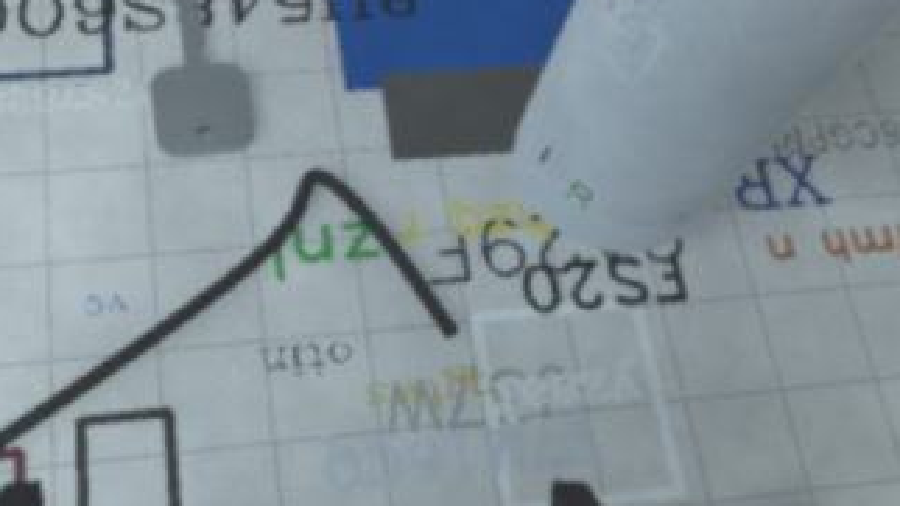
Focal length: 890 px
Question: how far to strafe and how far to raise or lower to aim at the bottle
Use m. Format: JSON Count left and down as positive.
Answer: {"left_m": -0.072, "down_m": -0.064}

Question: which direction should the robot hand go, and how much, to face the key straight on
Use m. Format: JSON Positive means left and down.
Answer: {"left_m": 0.034, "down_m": -0.040}

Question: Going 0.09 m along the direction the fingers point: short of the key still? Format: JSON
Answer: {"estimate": true}

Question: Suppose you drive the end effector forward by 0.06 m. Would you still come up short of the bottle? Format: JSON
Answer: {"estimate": false}

